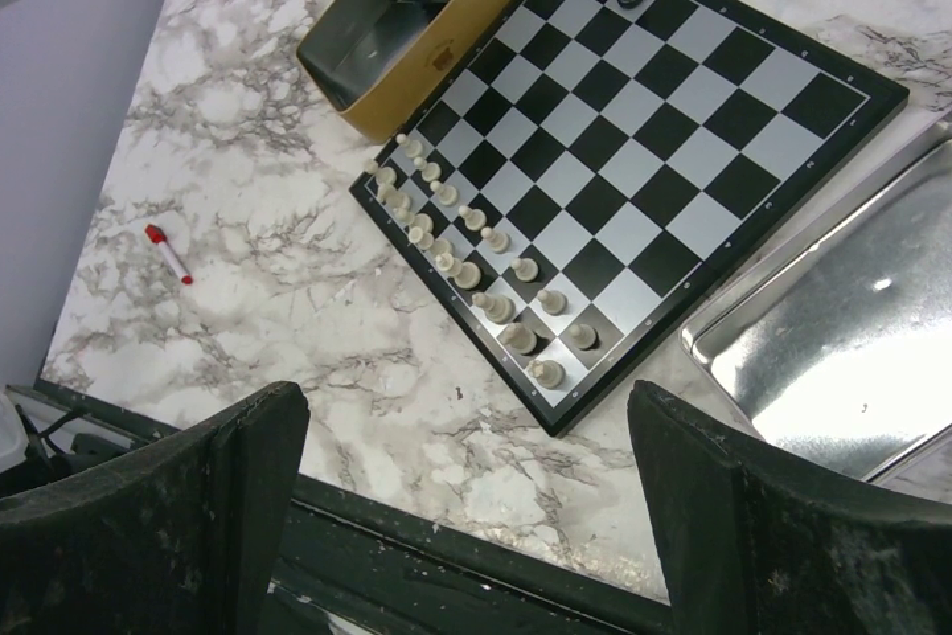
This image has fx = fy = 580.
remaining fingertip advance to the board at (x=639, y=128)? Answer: 26.2 cm
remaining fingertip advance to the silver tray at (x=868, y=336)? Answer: 10.9 cm
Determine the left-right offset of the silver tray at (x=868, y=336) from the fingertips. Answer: 21.2 cm right
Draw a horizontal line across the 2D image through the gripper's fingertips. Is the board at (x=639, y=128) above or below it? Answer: above
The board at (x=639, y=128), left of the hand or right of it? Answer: right
